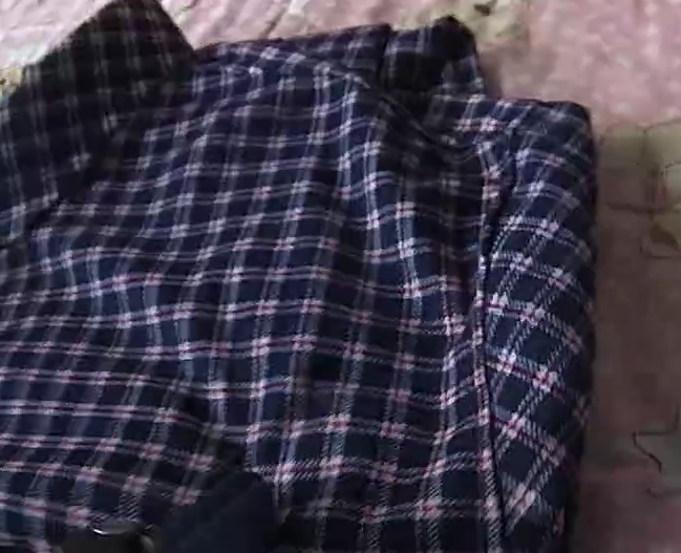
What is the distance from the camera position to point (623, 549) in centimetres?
14.4

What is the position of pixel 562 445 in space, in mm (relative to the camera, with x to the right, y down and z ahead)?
(44, 34, 149)

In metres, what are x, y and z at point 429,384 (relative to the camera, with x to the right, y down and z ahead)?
(0.020, 0.024, 0.175)

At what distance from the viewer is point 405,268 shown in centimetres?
19.4

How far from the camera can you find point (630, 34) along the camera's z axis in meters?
0.245

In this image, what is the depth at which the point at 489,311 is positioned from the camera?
0.176 meters

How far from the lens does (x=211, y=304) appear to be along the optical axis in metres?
0.204

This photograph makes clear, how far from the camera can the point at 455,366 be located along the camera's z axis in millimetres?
175

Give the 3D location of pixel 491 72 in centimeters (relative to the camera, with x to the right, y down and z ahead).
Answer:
(4.9, -6.9, 25.4)

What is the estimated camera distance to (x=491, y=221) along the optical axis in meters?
0.197

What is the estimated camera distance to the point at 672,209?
0.196 m

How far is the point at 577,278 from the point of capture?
0.170 metres
